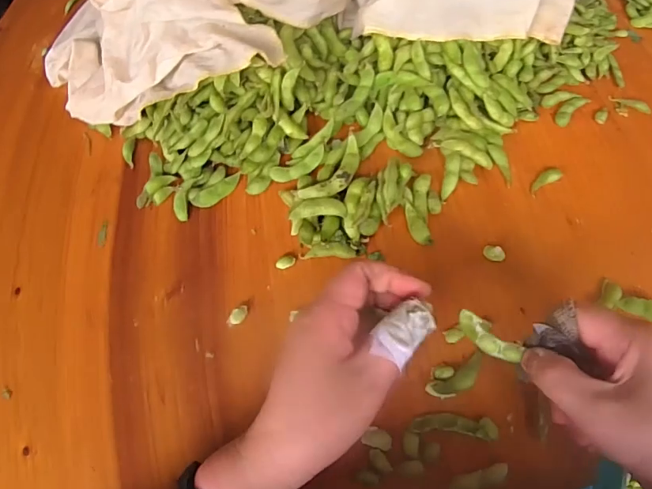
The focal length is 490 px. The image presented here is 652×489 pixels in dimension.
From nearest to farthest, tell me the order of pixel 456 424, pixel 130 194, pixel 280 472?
pixel 280 472
pixel 456 424
pixel 130 194

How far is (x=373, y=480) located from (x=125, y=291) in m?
0.235

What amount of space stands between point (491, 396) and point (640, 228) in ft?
0.652

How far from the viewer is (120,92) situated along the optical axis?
0.397 m

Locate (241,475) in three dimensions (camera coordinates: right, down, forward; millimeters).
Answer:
(-51, 116, 231)

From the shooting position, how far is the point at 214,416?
0.319 meters

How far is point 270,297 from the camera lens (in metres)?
0.353

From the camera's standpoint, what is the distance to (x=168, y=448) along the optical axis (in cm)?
30.8

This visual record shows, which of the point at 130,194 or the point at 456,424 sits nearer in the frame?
the point at 456,424

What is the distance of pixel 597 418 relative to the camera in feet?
0.635

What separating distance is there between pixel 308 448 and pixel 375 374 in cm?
5.2

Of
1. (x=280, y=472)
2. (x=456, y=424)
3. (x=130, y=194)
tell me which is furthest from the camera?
(x=130, y=194)

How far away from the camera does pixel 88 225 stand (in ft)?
1.323

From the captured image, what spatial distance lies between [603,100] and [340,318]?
0.354 m

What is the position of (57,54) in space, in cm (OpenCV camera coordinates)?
(-35.2, -22.4, 50.5)

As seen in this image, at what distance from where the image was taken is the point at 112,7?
0.391 metres

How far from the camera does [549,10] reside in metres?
0.362

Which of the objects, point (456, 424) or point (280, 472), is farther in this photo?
point (456, 424)

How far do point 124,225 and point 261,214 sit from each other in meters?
0.126

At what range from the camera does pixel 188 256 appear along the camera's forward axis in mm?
380

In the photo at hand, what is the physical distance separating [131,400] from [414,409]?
20.6cm

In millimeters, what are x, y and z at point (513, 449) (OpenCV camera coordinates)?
(115, 135, 279)
